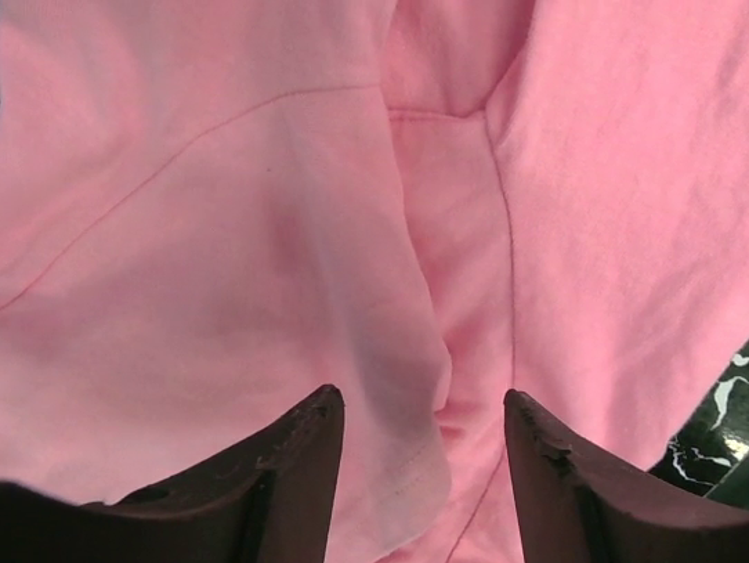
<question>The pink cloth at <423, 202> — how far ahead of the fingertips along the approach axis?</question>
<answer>0.044 m</answer>
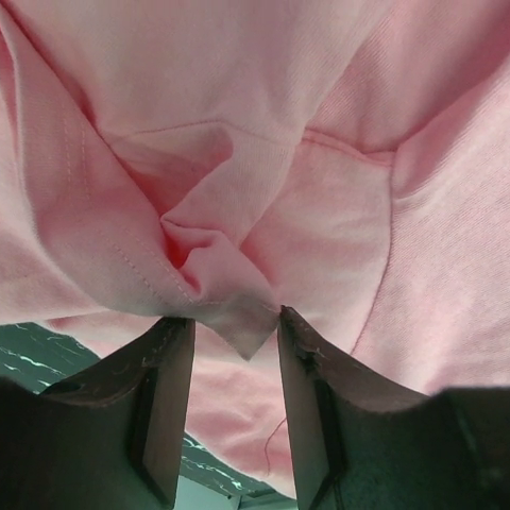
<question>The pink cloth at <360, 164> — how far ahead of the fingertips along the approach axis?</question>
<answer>0.014 m</answer>
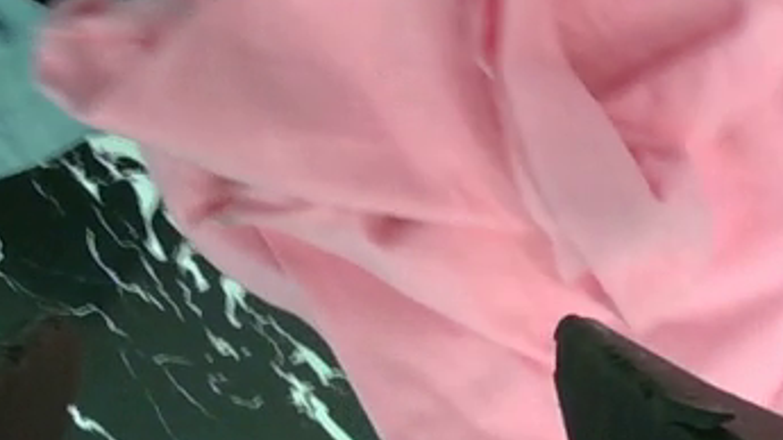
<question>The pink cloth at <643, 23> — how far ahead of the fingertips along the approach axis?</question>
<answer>0.093 m</answer>
